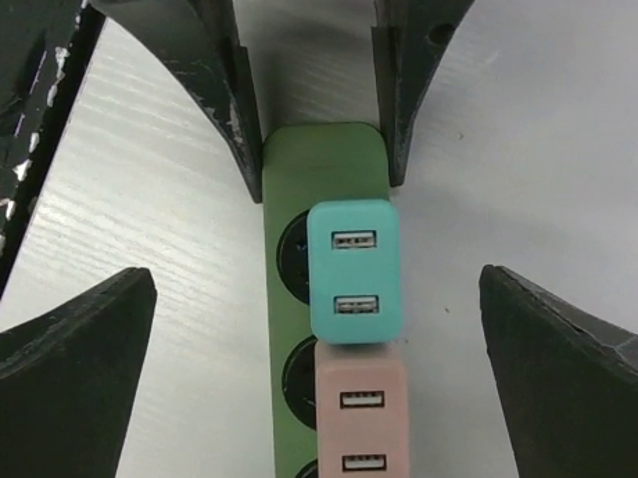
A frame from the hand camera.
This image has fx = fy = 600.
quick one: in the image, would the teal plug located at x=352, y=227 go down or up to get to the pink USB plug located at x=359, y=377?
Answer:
down
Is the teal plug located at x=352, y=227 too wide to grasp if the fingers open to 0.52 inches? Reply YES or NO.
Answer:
YES
